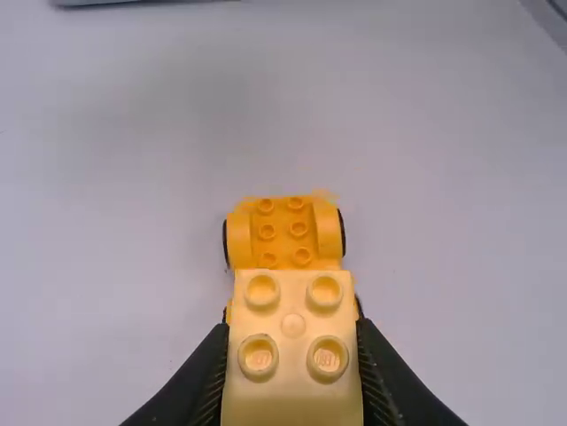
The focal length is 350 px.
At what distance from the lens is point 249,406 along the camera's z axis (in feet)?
0.254

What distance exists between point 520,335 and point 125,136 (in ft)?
0.899

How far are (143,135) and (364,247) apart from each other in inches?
6.93

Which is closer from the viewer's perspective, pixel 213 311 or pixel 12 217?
pixel 213 311

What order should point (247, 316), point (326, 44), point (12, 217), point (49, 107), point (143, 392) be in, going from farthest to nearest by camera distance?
point (326, 44)
point (49, 107)
point (12, 217)
point (143, 392)
point (247, 316)

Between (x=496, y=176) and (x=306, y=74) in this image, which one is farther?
(x=306, y=74)

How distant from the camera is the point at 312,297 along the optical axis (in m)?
0.089

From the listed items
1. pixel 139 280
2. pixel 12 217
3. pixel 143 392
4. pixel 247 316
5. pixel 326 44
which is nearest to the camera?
pixel 247 316

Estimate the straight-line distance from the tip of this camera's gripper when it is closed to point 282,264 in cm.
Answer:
7.5

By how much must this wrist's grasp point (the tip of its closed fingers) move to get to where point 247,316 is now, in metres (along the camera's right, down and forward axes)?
(-0.012, -0.009, -0.007)

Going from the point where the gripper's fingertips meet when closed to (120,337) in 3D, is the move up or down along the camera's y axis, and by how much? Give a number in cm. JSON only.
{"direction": "down", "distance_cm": 2.6}

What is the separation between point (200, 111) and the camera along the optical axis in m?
0.264

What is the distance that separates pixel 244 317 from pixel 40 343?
0.476 feet

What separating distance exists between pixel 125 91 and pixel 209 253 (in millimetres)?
172

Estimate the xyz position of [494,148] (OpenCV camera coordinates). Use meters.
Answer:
(0.141, -0.047, 0.237)

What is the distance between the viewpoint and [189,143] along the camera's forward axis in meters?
0.246

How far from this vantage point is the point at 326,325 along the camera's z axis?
0.087 metres

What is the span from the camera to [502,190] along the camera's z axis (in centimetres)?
21.7

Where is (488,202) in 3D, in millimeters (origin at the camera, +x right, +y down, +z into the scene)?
(122, -8, 212)

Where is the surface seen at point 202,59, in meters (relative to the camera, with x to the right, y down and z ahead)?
(-0.078, -0.138, 0.302)

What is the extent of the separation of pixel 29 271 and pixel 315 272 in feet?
0.598

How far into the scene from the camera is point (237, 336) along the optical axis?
8.5cm

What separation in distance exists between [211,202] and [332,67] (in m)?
0.164

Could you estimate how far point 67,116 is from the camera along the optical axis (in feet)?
0.865

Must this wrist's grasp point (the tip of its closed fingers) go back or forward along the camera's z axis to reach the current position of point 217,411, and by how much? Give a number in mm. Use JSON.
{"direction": "back", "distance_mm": 17}

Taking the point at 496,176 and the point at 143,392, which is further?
the point at 496,176

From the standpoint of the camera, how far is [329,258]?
17.1 cm
